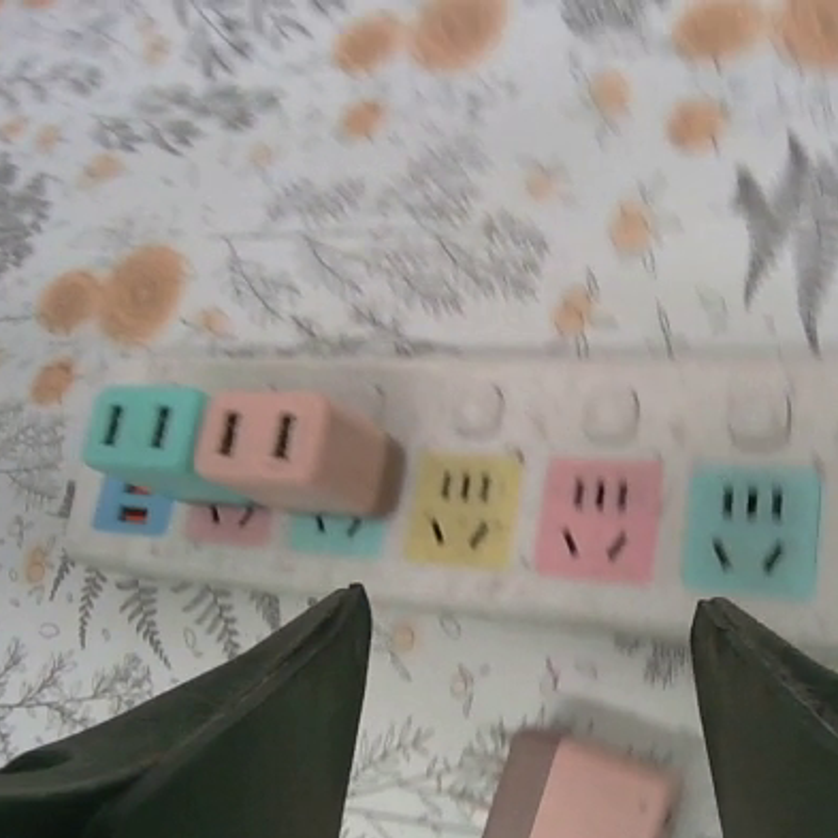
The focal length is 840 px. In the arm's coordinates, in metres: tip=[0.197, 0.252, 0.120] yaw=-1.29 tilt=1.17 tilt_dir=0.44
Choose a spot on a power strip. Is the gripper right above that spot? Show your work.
Power strip: pixel (830, 495)
Going straight down, the gripper lands at: (664, 667)
Error right in the image ≈ 0.052 m
Error up in the image ≈ 0.039 m
Image right, in the arm's axes = (cos(yaw), sin(yaw)) = (cos(-1.29), sin(-1.29)) = (0.277, -0.961)
Image up, in the arm's axes = (-sin(yaw), cos(yaw)) = (0.961, 0.277)
Move = error right × image right + error up × image up = 0.052 × (0.277, -0.961) + 0.039 × (0.961, 0.277) = (0.052, -0.039) m
Goal = tip + move = (0.197, 0.252) + (0.052, -0.039) = (0.249, 0.213) m
Distance to move = √(0.052² + (-0.039)²) = 0.065 m
Lined up (within 0.02 m)? 0.065 ≥ 0.02, so no
